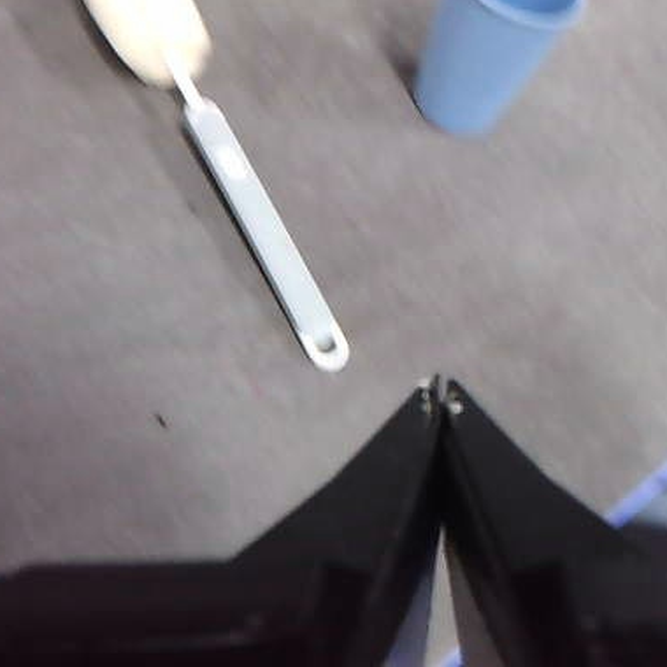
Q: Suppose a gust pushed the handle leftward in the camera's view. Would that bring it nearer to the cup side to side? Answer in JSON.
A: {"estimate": "no"}
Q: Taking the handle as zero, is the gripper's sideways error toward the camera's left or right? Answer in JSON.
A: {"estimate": "right"}
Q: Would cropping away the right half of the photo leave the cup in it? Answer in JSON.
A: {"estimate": "no"}
